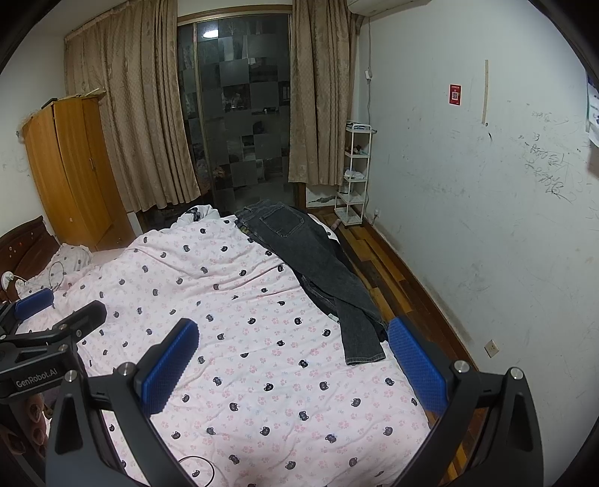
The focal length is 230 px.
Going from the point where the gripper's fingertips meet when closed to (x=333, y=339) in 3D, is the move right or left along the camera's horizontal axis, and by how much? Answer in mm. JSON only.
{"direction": "right", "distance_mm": 129}

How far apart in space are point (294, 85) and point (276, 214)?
117.3 centimetres

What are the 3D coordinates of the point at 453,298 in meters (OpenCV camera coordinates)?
(0.902, 0.274, 1.058)

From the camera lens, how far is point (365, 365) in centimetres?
62.3

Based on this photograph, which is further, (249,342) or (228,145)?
(228,145)

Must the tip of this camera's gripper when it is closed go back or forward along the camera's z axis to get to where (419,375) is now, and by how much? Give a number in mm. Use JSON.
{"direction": "back", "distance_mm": 47}

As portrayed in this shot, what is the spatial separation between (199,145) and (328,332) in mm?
1696

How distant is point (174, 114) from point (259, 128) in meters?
0.707

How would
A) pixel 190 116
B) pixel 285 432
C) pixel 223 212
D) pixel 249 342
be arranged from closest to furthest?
pixel 285 432 < pixel 249 342 < pixel 190 116 < pixel 223 212

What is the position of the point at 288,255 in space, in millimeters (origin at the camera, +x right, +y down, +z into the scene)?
(-23, 21, 932)

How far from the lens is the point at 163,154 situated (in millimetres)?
1481

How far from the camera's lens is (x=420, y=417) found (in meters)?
0.450

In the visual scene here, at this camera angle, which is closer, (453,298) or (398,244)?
(453,298)

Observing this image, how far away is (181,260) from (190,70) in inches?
58.55

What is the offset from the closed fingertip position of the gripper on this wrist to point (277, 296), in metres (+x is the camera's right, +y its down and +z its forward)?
(-0.063, 0.140, 0.742)

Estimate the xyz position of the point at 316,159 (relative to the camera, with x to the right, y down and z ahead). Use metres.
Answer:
(0.180, -0.743, 1.782)

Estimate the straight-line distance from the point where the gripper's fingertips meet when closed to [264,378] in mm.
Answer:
604

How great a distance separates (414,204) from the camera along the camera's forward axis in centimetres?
132.1

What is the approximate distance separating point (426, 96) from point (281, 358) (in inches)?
56.87

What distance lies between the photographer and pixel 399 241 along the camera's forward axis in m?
1.573

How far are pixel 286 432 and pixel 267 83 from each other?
2050 mm

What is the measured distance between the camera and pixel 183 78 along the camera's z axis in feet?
4.102

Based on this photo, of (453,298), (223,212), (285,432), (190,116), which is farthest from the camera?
(223,212)

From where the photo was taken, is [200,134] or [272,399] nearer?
[272,399]

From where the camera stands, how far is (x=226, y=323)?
775mm

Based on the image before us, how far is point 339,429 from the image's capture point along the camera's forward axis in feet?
1.554

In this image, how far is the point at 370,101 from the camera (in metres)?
1.471
